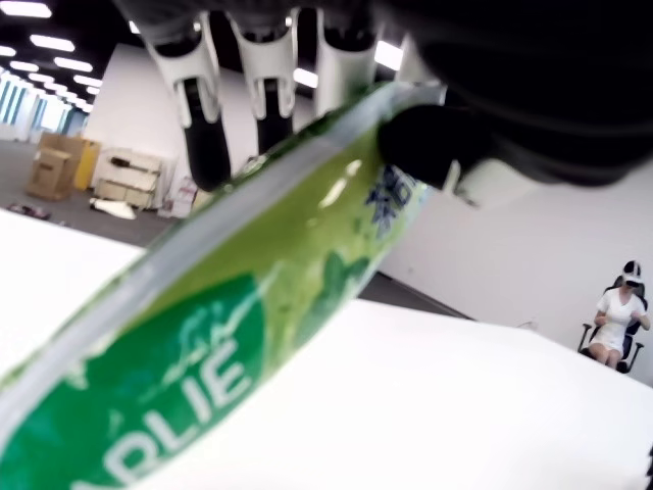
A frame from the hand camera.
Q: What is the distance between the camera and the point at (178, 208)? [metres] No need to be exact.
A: about 5.3 m
